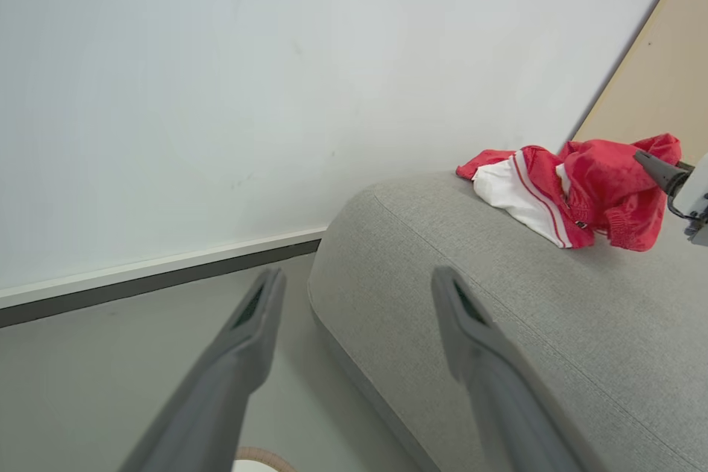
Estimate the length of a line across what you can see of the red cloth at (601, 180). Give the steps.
Actual size ≈ 11.2 cm
Edges: (598, 139), (605, 231)
Size in the image = √((605 - 598)² + (231 - 139)²) = 92 px
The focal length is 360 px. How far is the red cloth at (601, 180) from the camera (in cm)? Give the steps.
Distance from the camera = focal length · actual size / size in the image = 360 · 11.2 / 92 = 43.8 cm
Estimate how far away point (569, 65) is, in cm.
110.1
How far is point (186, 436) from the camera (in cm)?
6.2
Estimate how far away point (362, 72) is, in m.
0.656
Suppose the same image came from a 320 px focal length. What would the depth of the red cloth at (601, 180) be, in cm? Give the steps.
Distance from the camera = focal length · actual size / size in the image = 320 · 11.2 / 92 = 39.0 cm
